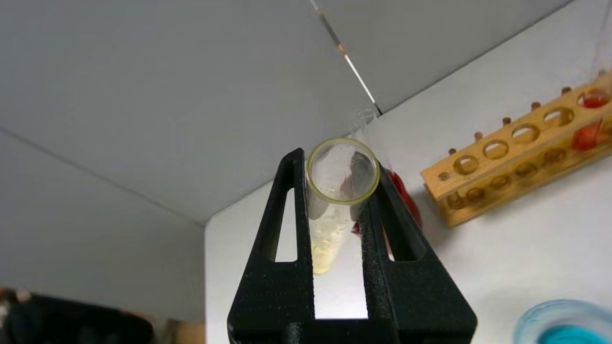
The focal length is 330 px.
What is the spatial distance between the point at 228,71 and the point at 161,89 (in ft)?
0.29

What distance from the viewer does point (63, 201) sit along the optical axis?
0.53m

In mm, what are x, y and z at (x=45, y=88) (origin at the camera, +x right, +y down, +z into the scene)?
(-306, -99, 379)

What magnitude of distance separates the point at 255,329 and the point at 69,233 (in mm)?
676

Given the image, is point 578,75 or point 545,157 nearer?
point 545,157

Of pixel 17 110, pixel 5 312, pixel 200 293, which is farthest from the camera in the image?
pixel 5 312

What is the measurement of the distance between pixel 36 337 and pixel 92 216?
92.8 cm

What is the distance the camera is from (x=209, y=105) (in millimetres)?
450

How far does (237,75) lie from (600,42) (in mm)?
449

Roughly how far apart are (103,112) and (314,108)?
0.29 m

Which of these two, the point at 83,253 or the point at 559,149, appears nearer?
the point at 559,149

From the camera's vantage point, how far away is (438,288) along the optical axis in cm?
7.3

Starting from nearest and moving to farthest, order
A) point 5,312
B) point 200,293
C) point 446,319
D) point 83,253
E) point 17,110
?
point 446,319 < point 17,110 < point 83,253 < point 200,293 < point 5,312

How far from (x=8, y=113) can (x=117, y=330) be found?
1.22 m

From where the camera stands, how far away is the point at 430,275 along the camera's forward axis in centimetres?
7.6

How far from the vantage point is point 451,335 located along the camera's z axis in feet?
0.21

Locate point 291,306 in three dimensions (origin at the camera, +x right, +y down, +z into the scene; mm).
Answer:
(-3, 29, 72)

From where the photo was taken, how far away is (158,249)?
0.69 metres

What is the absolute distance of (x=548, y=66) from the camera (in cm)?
42.0

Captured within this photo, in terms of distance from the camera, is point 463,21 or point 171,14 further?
point 463,21

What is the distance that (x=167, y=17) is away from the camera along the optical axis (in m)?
0.35

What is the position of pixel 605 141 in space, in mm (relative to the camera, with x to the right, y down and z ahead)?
(305, -31, 333)

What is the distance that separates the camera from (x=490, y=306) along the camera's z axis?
13.00 inches
